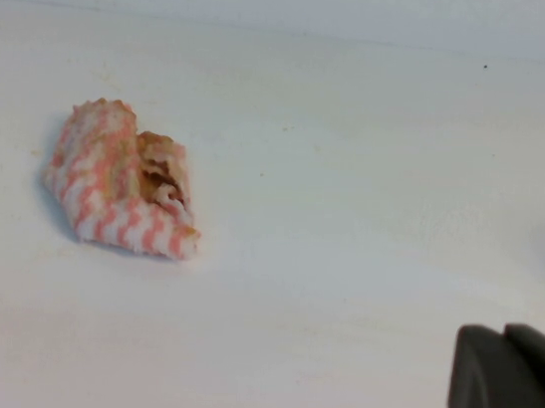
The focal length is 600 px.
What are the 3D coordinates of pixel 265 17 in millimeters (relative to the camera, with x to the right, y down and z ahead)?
(-7, -176, 566)

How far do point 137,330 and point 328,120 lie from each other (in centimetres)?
24.1

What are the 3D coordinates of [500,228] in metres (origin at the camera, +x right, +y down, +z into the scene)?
(0.149, 0.016, 0.401)

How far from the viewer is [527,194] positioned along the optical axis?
0.434 meters

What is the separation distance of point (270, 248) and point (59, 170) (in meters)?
0.134

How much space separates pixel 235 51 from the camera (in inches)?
20.90

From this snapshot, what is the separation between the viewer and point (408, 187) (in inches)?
16.51

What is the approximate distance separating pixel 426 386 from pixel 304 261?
9.5 centimetres

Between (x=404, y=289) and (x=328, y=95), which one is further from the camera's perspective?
(x=328, y=95)

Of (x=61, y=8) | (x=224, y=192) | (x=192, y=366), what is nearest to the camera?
(x=192, y=366)

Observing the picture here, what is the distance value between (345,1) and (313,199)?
0.251 m

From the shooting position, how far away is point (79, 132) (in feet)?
1.237

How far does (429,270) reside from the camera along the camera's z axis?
362 mm

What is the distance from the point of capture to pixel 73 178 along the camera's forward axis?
341mm

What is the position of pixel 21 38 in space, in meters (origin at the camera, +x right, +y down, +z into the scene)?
(-0.206, -0.137, 0.491)

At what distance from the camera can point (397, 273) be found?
0.356 m

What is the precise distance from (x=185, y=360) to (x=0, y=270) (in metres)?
0.111

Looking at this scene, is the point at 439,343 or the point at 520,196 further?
the point at 520,196

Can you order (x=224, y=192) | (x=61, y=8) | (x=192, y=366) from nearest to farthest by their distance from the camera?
(x=192, y=366) < (x=224, y=192) < (x=61, y=8)

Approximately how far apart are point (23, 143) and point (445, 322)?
0.285m

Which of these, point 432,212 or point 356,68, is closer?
point 432,212

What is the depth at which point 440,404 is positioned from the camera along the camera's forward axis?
0.294 m

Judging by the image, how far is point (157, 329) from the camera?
11.83 inches
